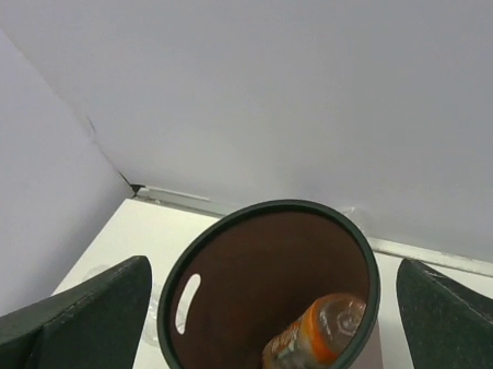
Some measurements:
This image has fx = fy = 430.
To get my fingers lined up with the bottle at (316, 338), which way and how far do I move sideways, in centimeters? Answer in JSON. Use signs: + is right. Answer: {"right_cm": 3.4}
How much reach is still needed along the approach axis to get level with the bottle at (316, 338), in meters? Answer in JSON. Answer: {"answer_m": 0.078}
